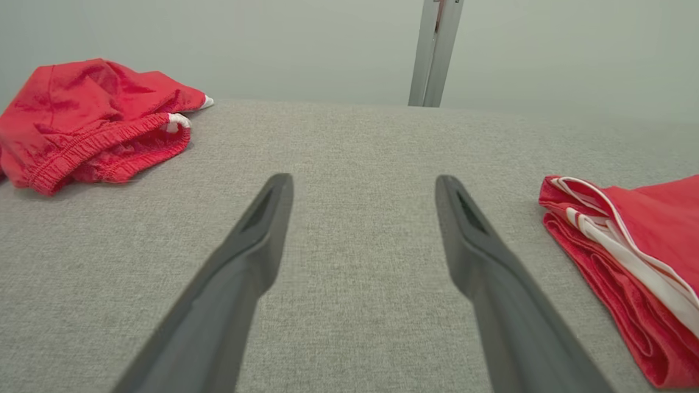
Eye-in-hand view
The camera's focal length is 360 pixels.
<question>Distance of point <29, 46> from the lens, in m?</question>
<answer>0.688 metres</answer>
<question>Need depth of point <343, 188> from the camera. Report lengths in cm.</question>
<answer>30.8 centimetres</answer>
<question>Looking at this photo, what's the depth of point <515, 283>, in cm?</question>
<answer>7.1 centimetres</answer>
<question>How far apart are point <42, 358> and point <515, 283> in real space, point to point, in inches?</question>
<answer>9.4 inches</answer>
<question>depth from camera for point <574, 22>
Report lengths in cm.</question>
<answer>70.0 centimetres</answer>
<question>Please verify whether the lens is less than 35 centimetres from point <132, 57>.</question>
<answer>nope</answer>
